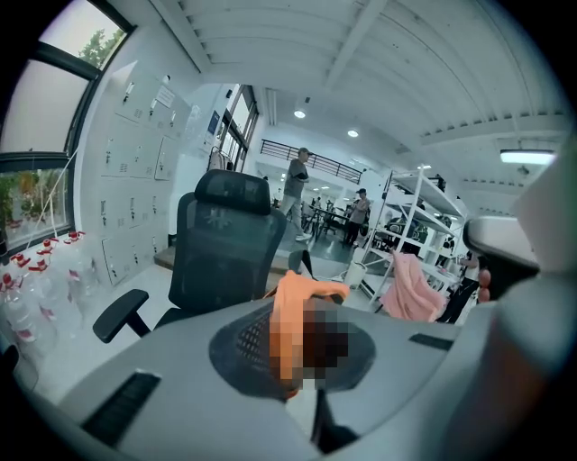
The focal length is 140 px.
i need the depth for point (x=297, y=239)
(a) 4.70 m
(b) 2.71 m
(b) 2.71 m
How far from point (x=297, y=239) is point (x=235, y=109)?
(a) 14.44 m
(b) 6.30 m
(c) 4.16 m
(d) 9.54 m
(c) 4.16 m
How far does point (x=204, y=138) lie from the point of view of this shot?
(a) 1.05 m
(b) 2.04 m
(b) 2.04 m
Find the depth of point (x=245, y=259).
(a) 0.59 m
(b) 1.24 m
(a) 0.59 m
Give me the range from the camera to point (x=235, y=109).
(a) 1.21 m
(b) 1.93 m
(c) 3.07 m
(c) 3.07 m
